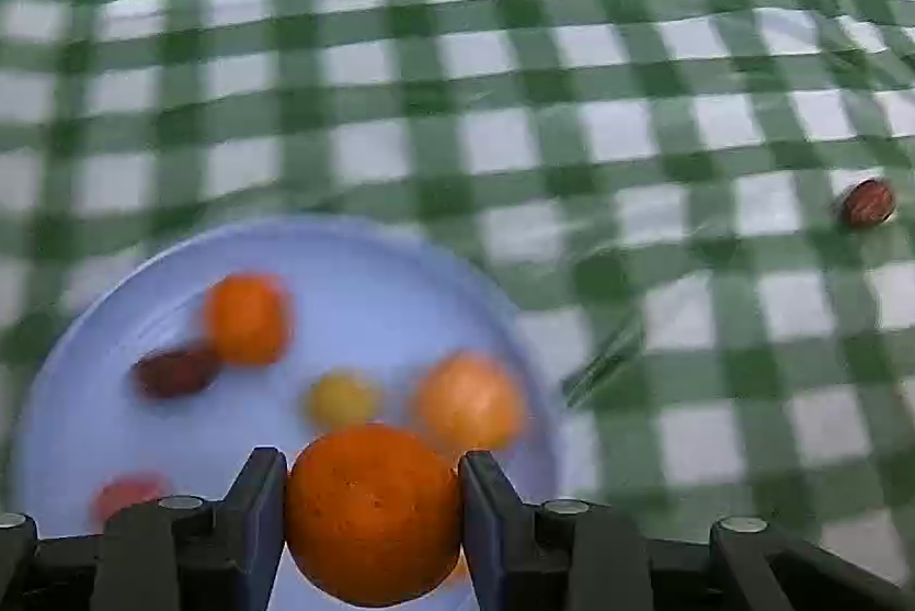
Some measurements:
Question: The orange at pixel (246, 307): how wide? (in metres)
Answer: It measures about 0.032 m.

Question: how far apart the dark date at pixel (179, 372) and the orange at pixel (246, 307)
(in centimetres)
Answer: It's about 3.7 cm.

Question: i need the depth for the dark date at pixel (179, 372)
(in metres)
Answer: Looks like 0.303 m.

